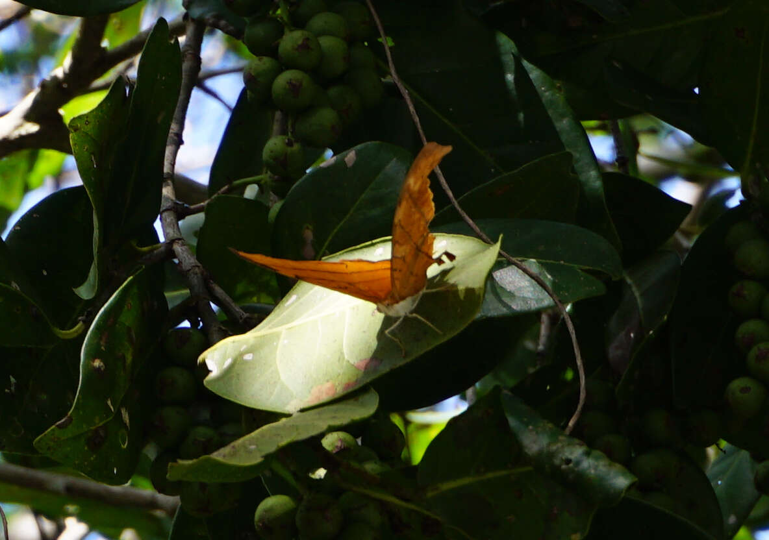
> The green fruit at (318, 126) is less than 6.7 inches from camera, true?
no
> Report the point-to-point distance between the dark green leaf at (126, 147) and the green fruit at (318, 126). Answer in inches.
Straight line: 2.0 inches.
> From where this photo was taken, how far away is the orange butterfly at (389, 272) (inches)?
Approximately 12.3 inches.
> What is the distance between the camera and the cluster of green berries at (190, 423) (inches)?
I'd say 13.5 inches.
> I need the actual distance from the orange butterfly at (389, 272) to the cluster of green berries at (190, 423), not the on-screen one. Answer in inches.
Close to 2.5 inches.
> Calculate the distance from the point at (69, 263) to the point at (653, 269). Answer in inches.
I'd say 6.5 inches.
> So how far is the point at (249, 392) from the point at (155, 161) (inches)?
I get 3.4 inches.
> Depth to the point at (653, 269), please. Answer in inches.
16.8 inches, roughly.
